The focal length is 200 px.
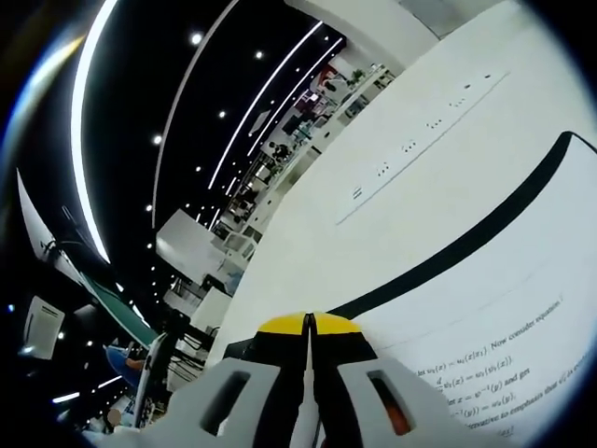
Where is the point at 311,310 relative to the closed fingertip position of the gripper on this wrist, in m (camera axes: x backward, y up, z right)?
(-0.033, -0.008, 0.000)

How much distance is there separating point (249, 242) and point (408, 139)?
3.06 m

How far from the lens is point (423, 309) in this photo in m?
0.07

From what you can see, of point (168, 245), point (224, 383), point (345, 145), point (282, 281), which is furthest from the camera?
point (168, 245)

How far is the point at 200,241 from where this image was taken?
412.0cm

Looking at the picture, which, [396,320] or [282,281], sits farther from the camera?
[282,281]

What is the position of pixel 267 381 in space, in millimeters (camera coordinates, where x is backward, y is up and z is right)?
(-49, -50, -13)

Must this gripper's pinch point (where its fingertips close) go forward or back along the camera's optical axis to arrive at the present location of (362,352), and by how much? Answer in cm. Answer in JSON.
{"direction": "back", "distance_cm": 5.9}

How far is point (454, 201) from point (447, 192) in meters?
0.01

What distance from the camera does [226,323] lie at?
39.9 cm

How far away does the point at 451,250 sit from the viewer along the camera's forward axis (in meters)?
0.08

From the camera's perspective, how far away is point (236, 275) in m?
3.84

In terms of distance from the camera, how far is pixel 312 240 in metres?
0.26

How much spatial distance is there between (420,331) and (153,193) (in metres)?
4.20

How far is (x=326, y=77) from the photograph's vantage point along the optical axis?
18.006ft

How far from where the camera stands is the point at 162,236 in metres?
3.74

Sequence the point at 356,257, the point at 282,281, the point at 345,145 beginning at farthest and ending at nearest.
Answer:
the point at 345,145
the point at 282,281
the point at 356,257

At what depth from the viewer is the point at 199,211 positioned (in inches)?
195.22

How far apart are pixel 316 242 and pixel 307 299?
0.277 ft

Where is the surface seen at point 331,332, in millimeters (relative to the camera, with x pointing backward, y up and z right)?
(-84, -50, 12)

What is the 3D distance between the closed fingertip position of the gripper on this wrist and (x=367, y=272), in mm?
50

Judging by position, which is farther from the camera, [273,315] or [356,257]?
[273,315]

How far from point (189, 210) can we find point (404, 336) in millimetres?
5806

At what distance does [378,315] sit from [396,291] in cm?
1.7

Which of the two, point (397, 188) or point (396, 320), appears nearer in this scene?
point (396, 320)

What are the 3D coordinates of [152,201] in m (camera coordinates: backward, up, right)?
(-3.073, 0.551, -3.098)

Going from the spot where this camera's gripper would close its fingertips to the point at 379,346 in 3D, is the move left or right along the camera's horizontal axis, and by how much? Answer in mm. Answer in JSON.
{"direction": "right", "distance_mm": 30}
